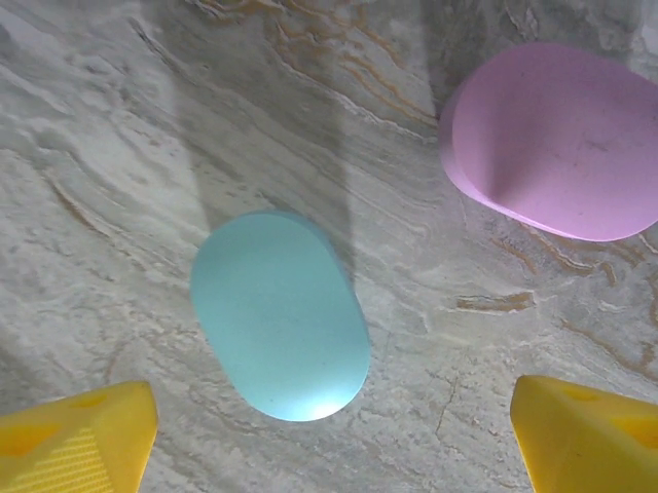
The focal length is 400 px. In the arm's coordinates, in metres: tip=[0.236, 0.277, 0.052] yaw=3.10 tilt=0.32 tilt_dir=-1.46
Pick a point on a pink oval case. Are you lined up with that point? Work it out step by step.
Pink oval case: at (549, 130)
Where the gripper would land: (336, 375)
Gap right in the picture ~ 0.051 m
Gap up in the picture ~ 0.061 m
Picture right, in the arm's axes = (cos(yaw), sin(yaw)) = (cos(3.10), sin(3.10)) = (-0.999, 0.042)
Picture up, in the arm's axes = (-sin(yaw), cos(yaw)) = (-0.042, -0.999)
Move = gap right * picture right + gap up * picture up = 0.051 * (-0.999, 0.042) + 0.061 * (-0.042, -0.999) = (-0.054, -0.059) m
Target = tip + move = (0.236, 0.277) + (-0.054, -0.059) = (0.182, 0.218) m
Distance to move = sqrt((-0.054)**2 + (-0.059)**2) = 0.080 m
Lined up (within 0.02 m)? 0.080 >= 0.02, so no
